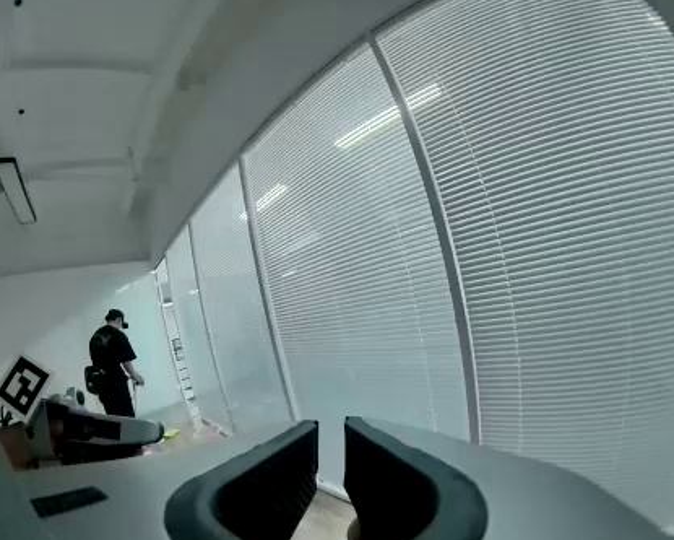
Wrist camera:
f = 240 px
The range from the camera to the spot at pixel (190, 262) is 241.4 cm.
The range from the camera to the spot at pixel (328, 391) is 126.0 cm.
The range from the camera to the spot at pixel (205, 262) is 215.0 cm.
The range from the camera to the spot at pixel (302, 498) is 7.5 cm.
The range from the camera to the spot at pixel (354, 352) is 114.1 cm.
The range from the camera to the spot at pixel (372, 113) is 102.6 cm.
